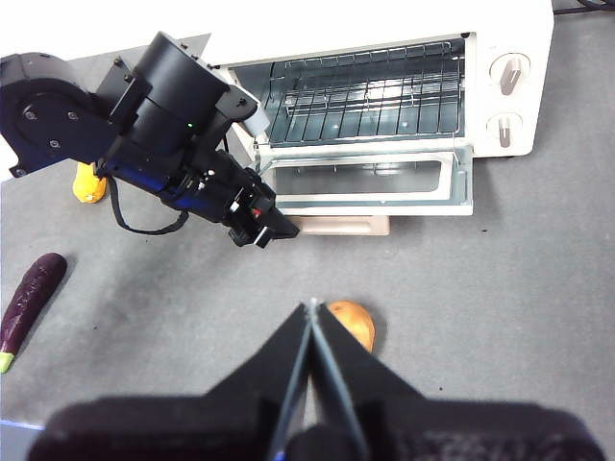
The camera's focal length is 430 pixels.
Viewed in portrait after an anticlockwise quarter-turn, does the oven at column 509, row 58 lie toward the bottom or top?
Answer: top
If this photo were mirrored horizontally, would the oven at column 509, row 58 appear to the left or right of the potato at column 354, row 321?
Answer: left
